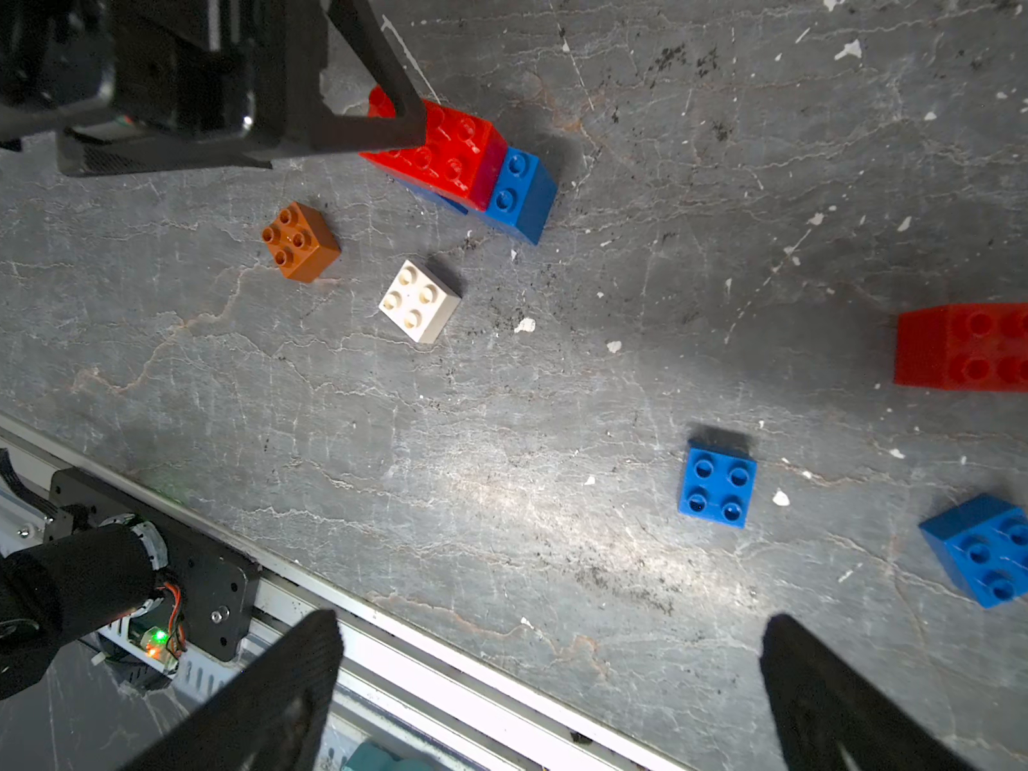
Does moving the blue brick at pixel <983, 539> to the image centre require decreasing its x-coordinate? -> yes
If this image were projected onto a thin translucent screen, which side of the white square lego brick at pixel <418, 303> would the blue brick at pixel <983, 539> seem to be on, left or right, to someone standing beside the projector? -> right
Cropping slivers off the image's upper edge, which object is lost sooner, the blue brick at pixel <983, 539> or the white square lego brick at pixel <418, 303>? -> the white square lego brick
